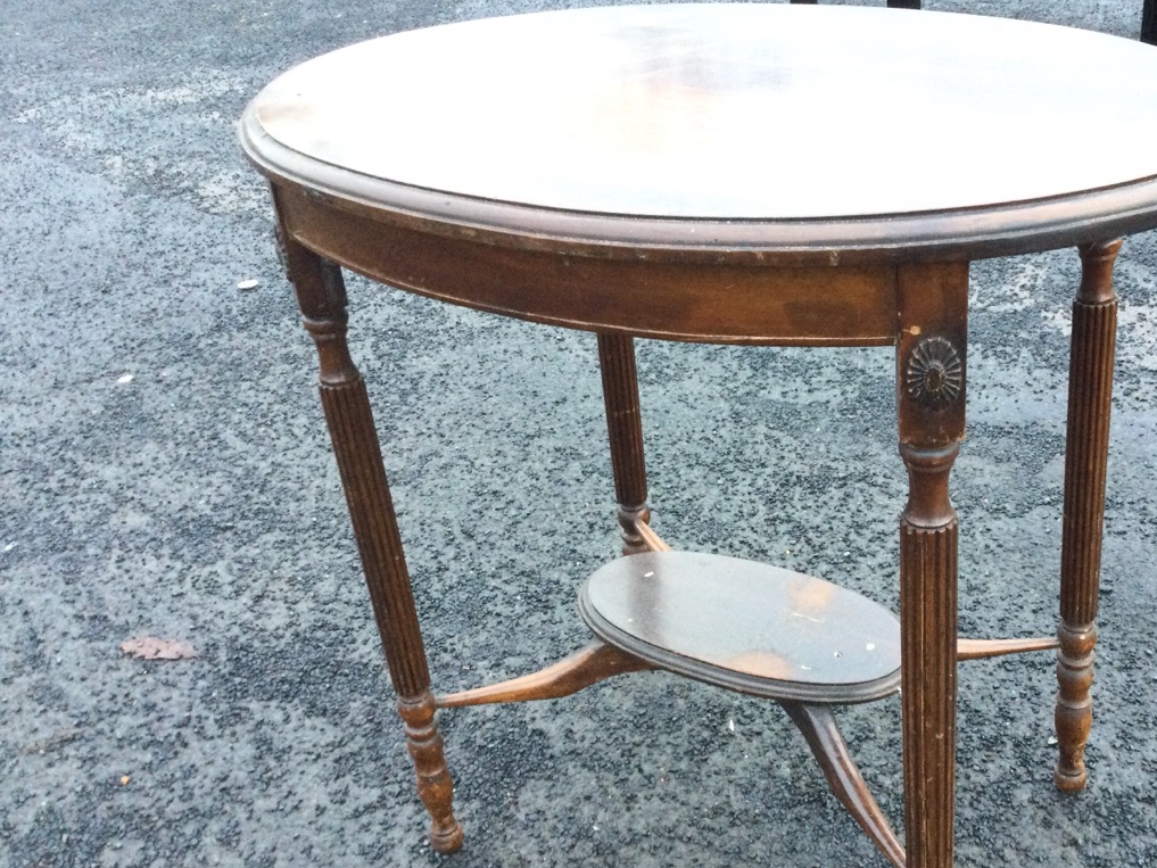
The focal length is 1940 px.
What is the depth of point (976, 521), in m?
2.08
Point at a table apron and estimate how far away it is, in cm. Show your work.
Pixel: (608, 282)
Edges: (289, 230), (895, 327)
Apparent span = √((895 - 289)² + (327 - 230)²) = 614 px
Actual span ≈ 37.5 cm
Distance from the camera = focal length · actual span / apparent span = 1940 · 37.5 / 614 = 118.5 cm
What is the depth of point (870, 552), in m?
2.04
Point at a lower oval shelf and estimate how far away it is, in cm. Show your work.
Pixel: (744, 626)
Edges: (581, 588), (899, 661)
Apparent span = √((899 - 581)² + (661 - 588)²) = 326 px
Actual span ≈ 27.4 cm
Distance from the camera = focal length · actual span / apparent span = 1940 · 27.4 / 326 = 163.1 cm
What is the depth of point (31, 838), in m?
1.67
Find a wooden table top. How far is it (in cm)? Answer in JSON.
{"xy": [760, 129], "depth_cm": 127.9}
